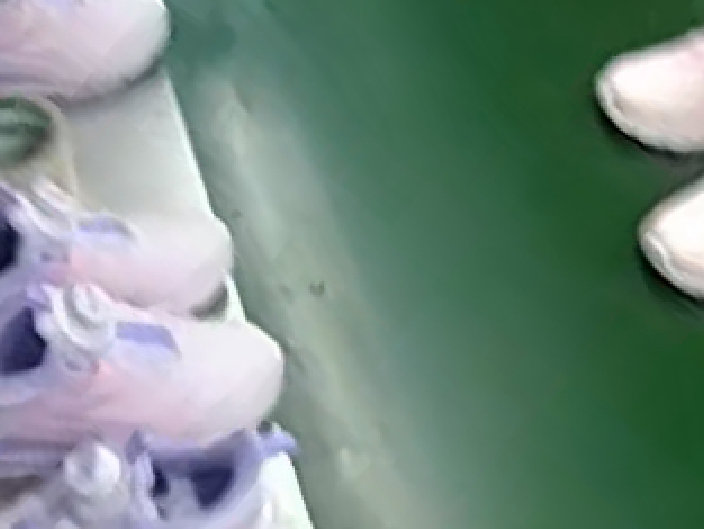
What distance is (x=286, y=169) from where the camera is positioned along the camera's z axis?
3.656 ft

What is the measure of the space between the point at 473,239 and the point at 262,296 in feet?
0.59

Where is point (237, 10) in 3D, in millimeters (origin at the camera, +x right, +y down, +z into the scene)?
(-103, -229, 1256)

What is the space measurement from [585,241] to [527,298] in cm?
7.6

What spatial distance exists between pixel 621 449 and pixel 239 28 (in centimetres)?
51.6

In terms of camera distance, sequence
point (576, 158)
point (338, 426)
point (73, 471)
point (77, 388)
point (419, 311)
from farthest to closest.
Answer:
point (576, 158), point (419, 311), point (338, 426), point (77, 388), point (73, 471)

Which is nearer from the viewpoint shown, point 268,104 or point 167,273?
point 167,273

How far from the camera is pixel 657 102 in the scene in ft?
3.71

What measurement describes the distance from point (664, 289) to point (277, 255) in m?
0.29

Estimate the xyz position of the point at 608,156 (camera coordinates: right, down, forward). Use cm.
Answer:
(20.8, -8.8, 115.0)

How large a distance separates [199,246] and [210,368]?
0.12m

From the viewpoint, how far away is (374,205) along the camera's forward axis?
110.1 centimetres

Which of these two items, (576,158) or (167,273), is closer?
(167,273)

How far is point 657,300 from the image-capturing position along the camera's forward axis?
3.451ft

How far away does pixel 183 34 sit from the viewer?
47.35 inches

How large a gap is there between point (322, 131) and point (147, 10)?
172 millimetres

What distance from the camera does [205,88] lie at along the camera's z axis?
3.815 feet

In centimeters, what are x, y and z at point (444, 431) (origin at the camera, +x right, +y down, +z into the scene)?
(6.3, 11.3, 96.0)

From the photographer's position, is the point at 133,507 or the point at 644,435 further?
the point at 644,435

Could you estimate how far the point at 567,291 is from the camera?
1060 mm

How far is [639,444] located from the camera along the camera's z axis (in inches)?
38.11

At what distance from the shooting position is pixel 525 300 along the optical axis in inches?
41.39

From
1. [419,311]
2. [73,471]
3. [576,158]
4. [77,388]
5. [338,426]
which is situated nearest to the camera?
[73,471]
